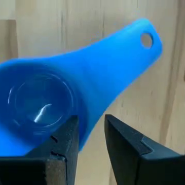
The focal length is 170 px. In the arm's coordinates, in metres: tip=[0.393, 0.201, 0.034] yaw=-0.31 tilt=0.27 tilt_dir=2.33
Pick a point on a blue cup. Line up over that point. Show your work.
Blue cup: at (34, 110)
Going straight down, the gripper lands at: (94, 121)
Offset right in the picture ≈ -0.057 m
Offset up in the picture ≈ -0.006 m, ignoring height (the point only appears above the landing spot because of the viewpoint)
Picture right, in the arm's axes = (cos(yaw), sin(yaw)) = (cos(-0.31), sin(-0.31)) = (0.952, -0.305)
Picture up, in the arm's axes = (-sin(yaw), cos(yaw)) = (0.305, 0.952)
Move = offset right × picture right + offset up × picture up = -0.057 × (0.952, -0.305) + (-0.006) × (0.305, 0.952) = (-0.056, 0.012) m
Target = tip + move = (0.393, 0.201) + (-0.056, 0.012) = (0.337, 0.213) m
Distance to move = √((-0.056)² + 0.012²) = 0.057 m
Already lined up (within 0.02 m)? 0.057 ≥ 0.02, so no
